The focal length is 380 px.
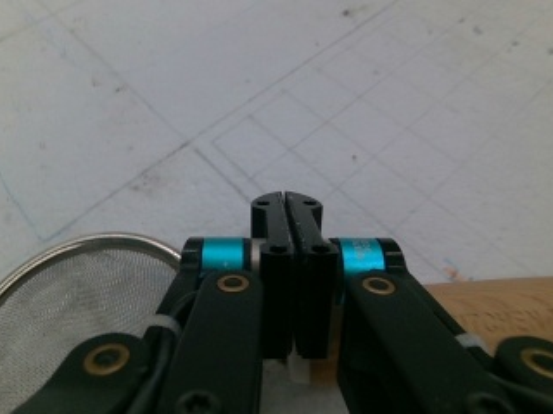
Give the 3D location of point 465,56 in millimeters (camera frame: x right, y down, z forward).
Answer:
(81, -65, 168)

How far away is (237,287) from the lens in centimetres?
6.5

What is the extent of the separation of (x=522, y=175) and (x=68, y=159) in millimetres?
167

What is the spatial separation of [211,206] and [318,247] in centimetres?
6.3

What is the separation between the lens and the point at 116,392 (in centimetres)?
4.6

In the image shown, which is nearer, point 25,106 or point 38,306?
point 38,306

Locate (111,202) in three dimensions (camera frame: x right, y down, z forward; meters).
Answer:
(-0.060, -0.002, 0.131)

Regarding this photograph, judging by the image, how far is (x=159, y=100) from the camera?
0.516ft

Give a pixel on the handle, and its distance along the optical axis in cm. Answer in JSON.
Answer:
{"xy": [538, 302], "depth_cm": 9.0}

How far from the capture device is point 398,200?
5.15 inches

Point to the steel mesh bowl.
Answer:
(66, 328)

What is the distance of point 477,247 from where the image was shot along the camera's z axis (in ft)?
0.401

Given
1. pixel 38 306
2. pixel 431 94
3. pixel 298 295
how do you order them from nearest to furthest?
pixel 298 295
pixel 38 306
pixel 431 94

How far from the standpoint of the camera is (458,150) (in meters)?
0.142

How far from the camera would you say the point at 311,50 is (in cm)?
17.2

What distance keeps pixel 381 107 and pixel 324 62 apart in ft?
0.115

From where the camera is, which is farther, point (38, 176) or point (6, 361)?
point (38, 176)

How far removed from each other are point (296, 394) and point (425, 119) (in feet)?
0.366

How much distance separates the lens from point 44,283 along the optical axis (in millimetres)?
99
